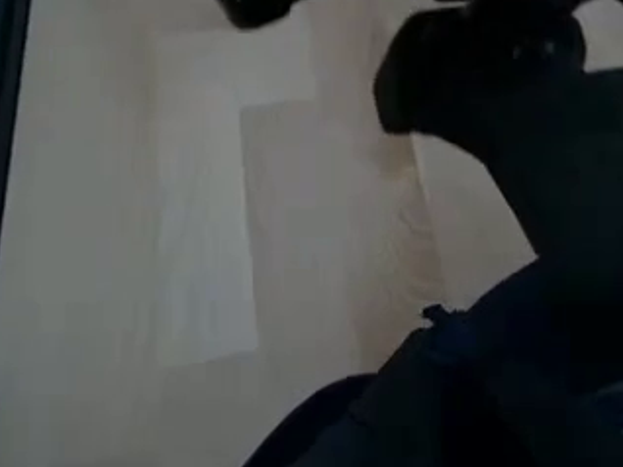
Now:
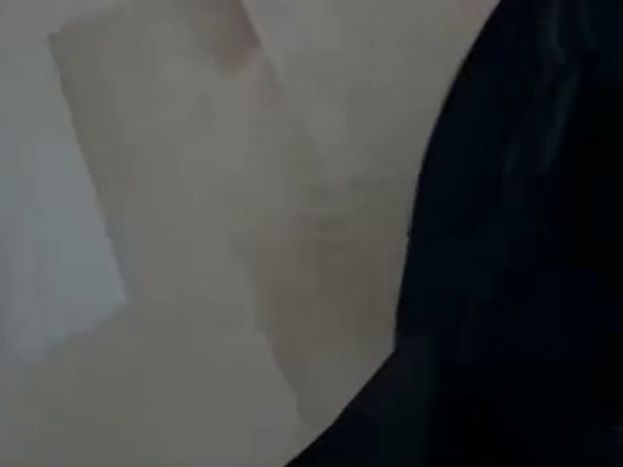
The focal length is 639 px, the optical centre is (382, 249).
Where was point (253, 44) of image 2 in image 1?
[409, 161]
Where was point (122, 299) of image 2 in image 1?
[253, 340]
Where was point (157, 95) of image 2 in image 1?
[321, 180]
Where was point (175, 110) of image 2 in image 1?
[333, 197]
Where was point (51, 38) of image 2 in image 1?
[245, 112]
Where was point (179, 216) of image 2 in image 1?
[317, 285]
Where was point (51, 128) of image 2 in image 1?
[228, 184]
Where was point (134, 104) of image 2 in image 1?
[300, 183]
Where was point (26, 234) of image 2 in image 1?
[186, 264]
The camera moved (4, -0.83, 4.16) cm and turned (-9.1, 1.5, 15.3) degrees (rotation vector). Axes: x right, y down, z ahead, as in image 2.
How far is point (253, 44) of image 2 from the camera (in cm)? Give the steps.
Match in image 1: (409, 161)
Lens distortion: small
Corrected for the turn = (409, 161) rotated by (9.1, -1.5, -15.3) degrees = (354, 54)
Shift in x = 354 - 253 = 101 px
Pixels from centre = 354 - 382 = -28 px
Depth = (focal length * move right - pixels from centre * move ahead) / shift = (639 * 4 - (-28) * 4.16) / 101 = (2556 - (-116.48)) / 101 = 2672.48 / 101 = 26.5 cm
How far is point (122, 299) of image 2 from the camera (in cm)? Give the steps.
Match in image 1: (253, 340)
Lens distortion: small
Corrected for the turn = (253, 340) rotated by (9.1, -1.5, -15.3) degrees = (253, 272)
Shift in x = 253 - 122 = 131 px
Pixels from centre = 253 - 382 = -129 px
Depth = (focal length * move right - pixels from centre * move ahead) / shift = (639 * 4 - (-129) * 4.16) / 131 = (2556 - (-536.64)) / 131 = 3092.64 / 131 = 23.6 cm
